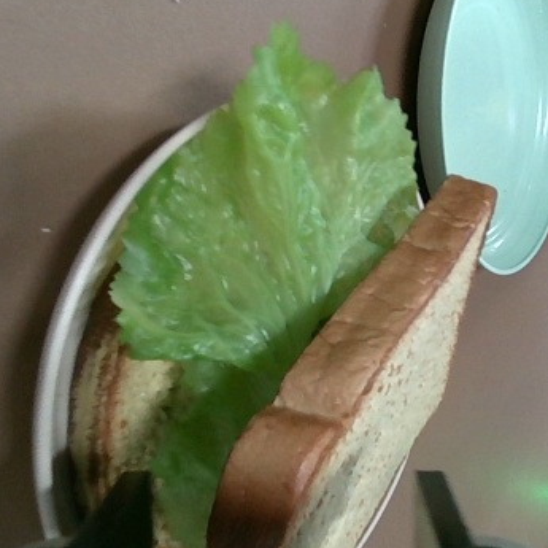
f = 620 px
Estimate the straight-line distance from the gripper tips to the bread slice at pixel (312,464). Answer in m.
about 0.028 meters

